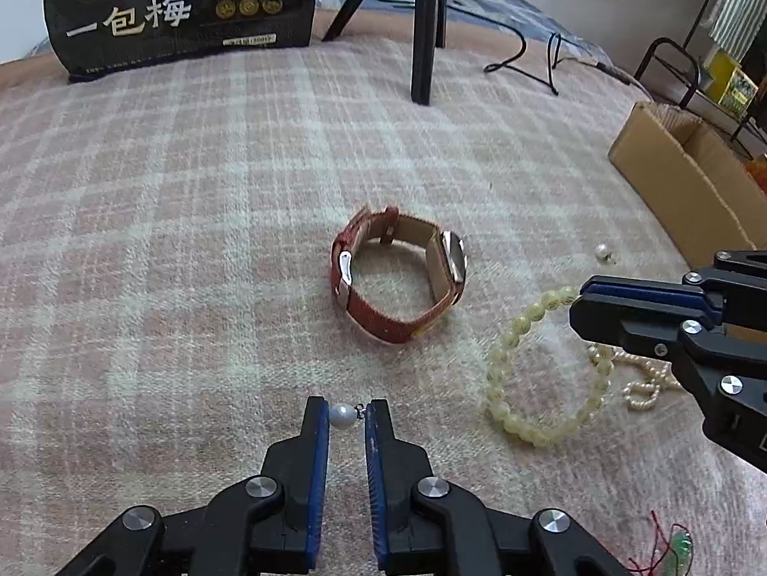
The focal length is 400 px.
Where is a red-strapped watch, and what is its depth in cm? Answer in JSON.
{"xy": [444, 247], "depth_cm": 16.7}
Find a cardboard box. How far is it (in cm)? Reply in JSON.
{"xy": [643, 155], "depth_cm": 23.0}
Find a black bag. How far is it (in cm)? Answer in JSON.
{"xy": [155, 15], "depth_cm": 22.9}
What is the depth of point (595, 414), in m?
0.152
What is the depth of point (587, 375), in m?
0.161
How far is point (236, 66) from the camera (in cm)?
26.7
